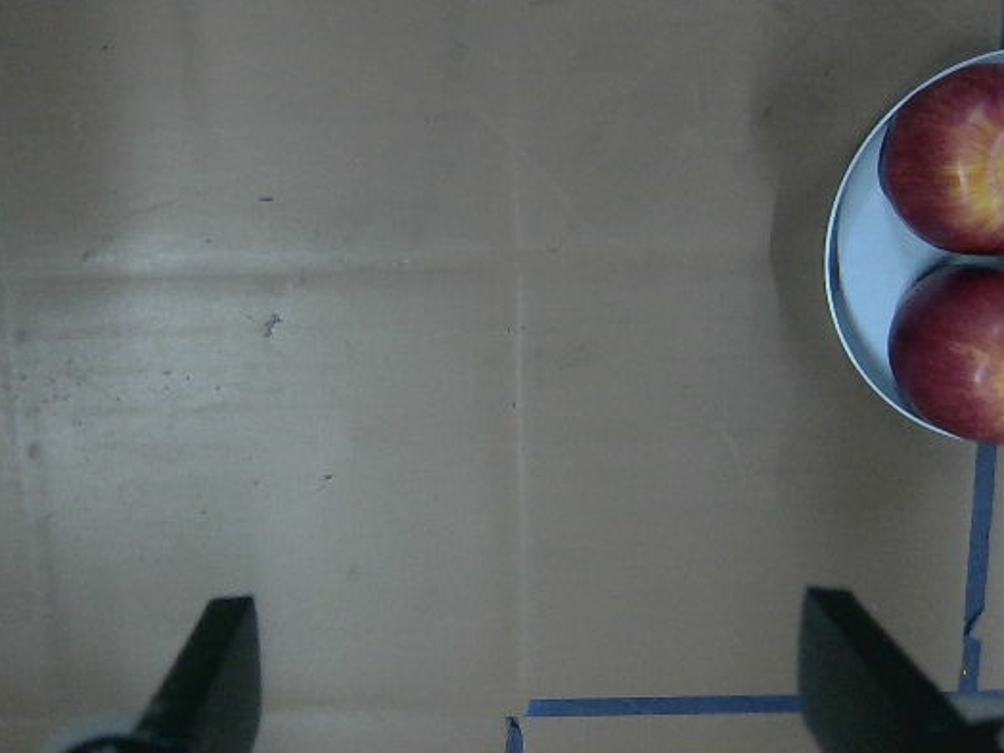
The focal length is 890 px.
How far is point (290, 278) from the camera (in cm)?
42.7
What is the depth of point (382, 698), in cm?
46.0
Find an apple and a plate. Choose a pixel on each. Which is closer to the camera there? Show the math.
Apple: pixel (976, 144), depth ~ 34.5 cm
Plate: pixel (872, 253), depth ~ 41.1 cm
Compare the depths: 34.5 < 41.1
Answer: apple
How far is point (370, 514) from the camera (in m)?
0.445
